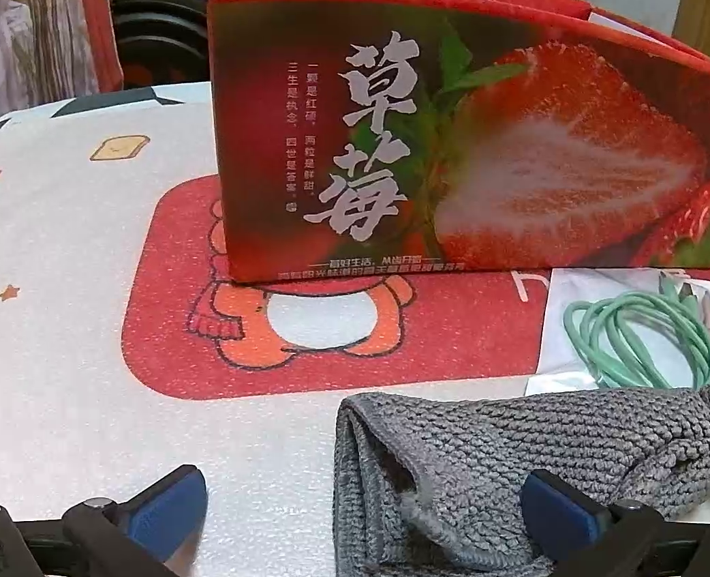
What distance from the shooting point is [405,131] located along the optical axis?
19.0 cm

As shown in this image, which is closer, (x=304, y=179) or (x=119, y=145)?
(x=304, y=179)

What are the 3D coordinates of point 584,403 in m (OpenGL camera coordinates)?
(0.069, -0.033, -0.138)

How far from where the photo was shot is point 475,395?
0.186 metres

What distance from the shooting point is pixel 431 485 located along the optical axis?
0.394 feet

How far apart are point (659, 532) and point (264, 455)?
123mm

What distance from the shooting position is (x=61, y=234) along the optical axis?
0.253 m

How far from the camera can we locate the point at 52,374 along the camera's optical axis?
0.178m

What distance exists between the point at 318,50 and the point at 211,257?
0.118m

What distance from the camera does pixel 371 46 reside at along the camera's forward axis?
16.6cm

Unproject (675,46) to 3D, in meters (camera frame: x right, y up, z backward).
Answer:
(0.225, 0.183, -0.283)

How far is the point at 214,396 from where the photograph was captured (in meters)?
0.178

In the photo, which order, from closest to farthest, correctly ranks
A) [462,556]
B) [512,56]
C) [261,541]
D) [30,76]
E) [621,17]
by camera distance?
[462,556]
[261,541]
[512,56]
[621,17]
[30,76]

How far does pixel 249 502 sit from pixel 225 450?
22 millimetres

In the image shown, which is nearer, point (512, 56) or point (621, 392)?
point (621, 392)

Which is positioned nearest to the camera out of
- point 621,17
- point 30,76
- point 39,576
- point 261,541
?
point 39,576

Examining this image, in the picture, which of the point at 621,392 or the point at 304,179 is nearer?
the point at 621,392

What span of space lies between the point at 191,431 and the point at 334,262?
9.8 centimetres

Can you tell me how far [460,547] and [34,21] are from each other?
67.0 centimetres

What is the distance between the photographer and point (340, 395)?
0.598 ft

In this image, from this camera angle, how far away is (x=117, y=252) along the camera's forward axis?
242 mm

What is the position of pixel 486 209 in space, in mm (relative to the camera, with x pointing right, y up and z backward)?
(58, 36, -221)
